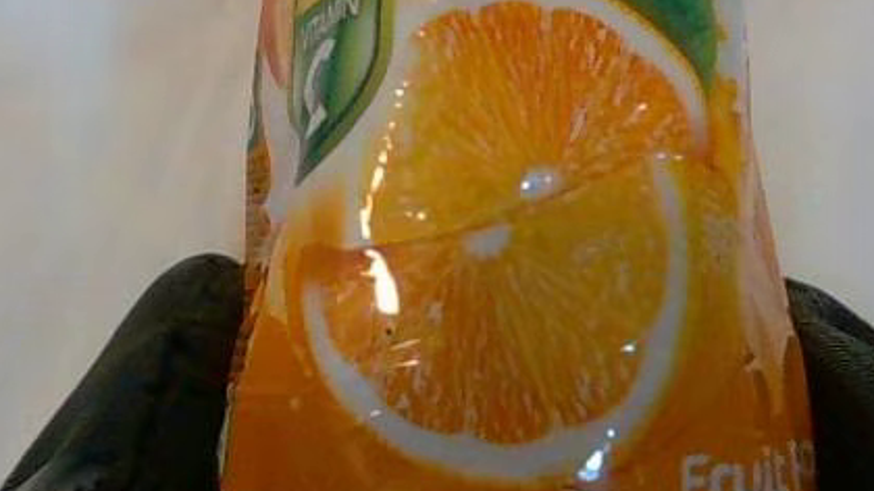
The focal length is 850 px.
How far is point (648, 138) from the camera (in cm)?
6.5
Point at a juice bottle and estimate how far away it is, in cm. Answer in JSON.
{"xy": [515, 261], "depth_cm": 6.2}
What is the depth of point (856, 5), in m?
0.118
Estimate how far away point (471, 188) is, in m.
0.064
